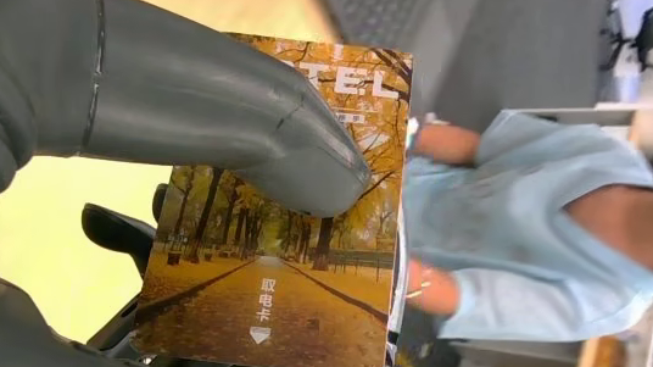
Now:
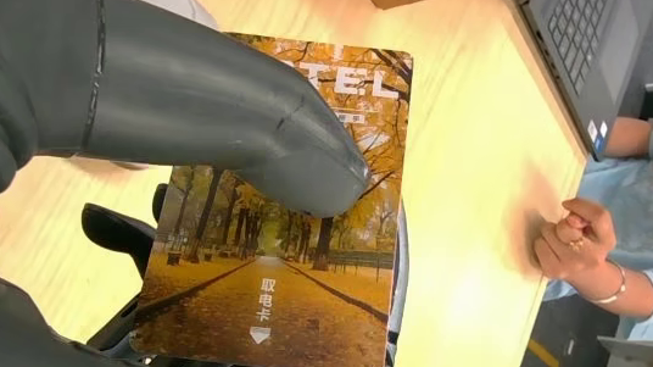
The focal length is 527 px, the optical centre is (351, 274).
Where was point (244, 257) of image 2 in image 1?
moved
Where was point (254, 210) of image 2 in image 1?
moved
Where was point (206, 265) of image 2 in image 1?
moved
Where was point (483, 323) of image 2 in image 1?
hidden
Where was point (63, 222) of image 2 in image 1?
out of view
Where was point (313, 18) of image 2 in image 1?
out of view
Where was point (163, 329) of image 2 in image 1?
on the gripper
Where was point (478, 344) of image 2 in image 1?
hidden
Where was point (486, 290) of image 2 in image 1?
hidden
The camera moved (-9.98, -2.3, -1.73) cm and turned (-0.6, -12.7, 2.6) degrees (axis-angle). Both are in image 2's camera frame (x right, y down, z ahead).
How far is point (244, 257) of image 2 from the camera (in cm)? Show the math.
In image 1: it moved, so can't triangulate
Estimated depth ~ 12.1 cm
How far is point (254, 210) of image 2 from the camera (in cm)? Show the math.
In image 1: it moved, so can't triangulate
Estimated depth ~ 12.4 cm
